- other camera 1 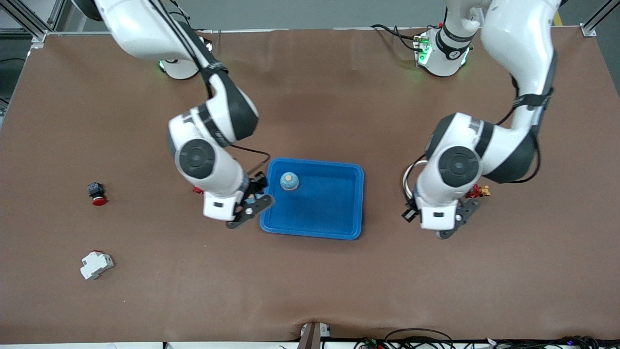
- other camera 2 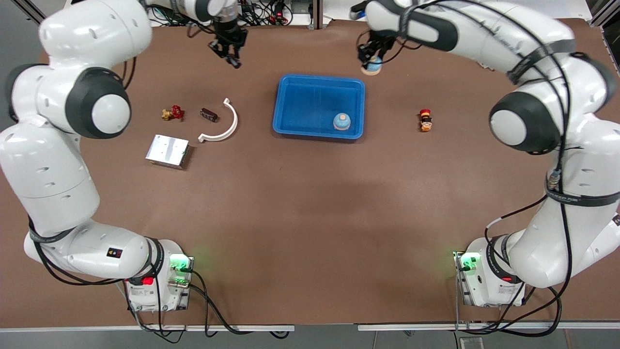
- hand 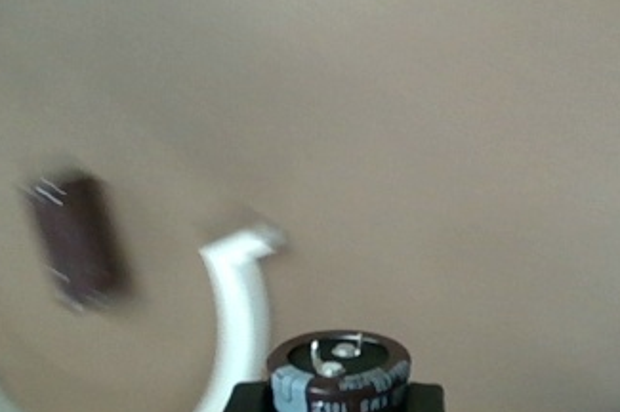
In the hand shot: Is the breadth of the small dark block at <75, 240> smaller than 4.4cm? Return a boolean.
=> True
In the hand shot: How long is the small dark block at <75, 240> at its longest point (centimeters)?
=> 6.4cm.
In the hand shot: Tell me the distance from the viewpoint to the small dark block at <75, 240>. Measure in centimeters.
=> 34.0cm.
